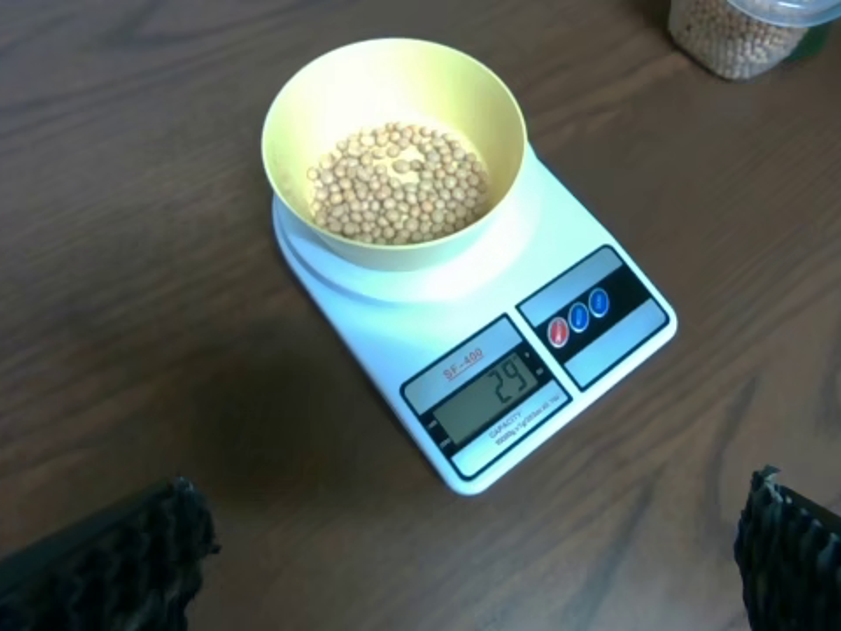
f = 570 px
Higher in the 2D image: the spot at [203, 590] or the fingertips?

the fingertips

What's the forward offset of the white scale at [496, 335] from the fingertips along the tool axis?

184 millimetres

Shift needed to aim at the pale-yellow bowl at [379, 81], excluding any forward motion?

51 millimetres to the left / 52 millimetres up

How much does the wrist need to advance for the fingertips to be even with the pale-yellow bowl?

241 millimetres

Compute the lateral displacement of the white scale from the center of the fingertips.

9 millimetres to the right

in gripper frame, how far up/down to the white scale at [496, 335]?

63 millimetres down

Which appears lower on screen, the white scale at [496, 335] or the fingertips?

the fingertips

